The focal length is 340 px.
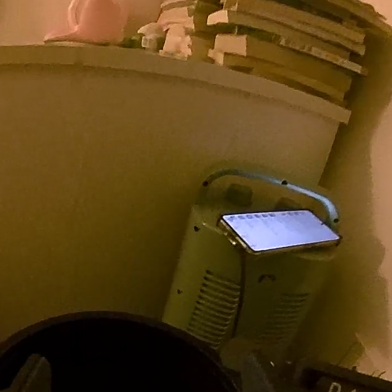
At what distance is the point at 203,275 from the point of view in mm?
419

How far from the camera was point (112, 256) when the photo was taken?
0.53 m

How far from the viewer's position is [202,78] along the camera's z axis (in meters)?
0.44

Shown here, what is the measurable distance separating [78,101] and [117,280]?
30.2cm

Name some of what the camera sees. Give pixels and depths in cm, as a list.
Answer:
- pink ornament (93, 17): 60.3 cm
- round black bin (10, 346): 27.0 cm
- white bedside cabinet (132, 168): 47.4 cm
- pale green portable heater (244, 279): 35.6 cm
- lit phone (280, 230): 40.9 cm

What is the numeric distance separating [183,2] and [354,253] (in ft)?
1.78

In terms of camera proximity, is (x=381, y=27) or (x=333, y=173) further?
(x=333, y=173)

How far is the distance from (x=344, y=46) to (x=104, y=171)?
0.41 metres

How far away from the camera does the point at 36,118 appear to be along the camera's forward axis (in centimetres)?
40.3

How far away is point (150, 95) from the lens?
435 millimetres

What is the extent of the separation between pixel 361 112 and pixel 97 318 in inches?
20.35

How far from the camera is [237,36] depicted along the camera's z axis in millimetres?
480

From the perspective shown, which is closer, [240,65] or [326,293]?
[240,65]

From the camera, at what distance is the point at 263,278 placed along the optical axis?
0.40 meters

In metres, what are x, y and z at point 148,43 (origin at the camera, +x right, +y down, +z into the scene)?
(-0.109, -0.408, 0.837)

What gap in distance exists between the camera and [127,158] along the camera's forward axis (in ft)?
1.52

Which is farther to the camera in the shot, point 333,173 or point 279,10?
point 333,173

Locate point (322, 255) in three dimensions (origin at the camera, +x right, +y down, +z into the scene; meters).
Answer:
(0.163, 0.068, 0.414)
